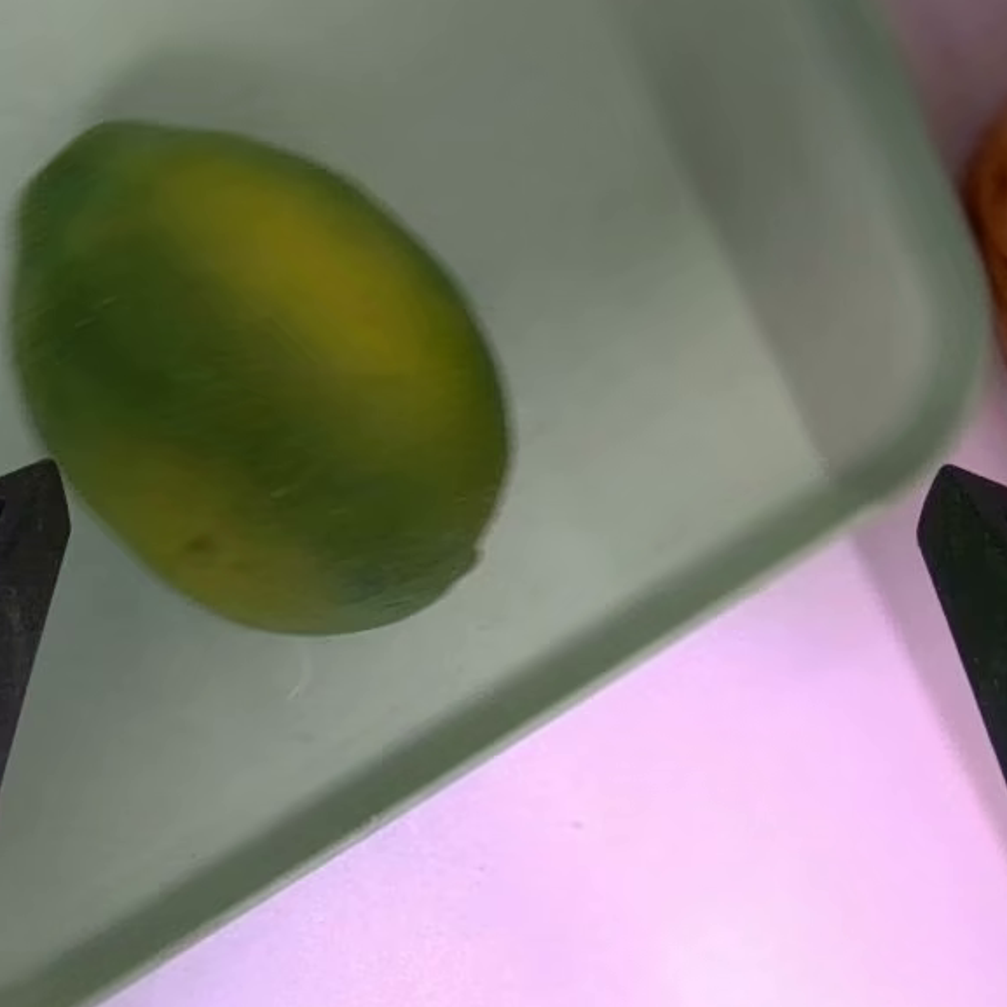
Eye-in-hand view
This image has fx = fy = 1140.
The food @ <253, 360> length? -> 8.7 cm
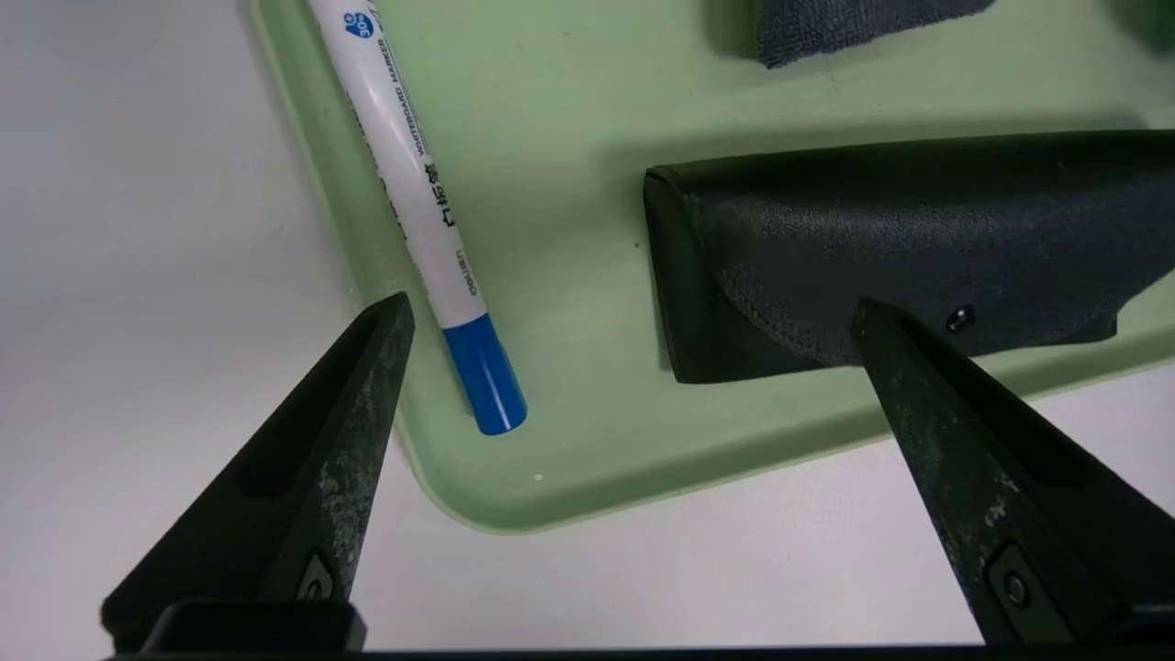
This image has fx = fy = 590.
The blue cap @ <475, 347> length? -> 3.7 cm
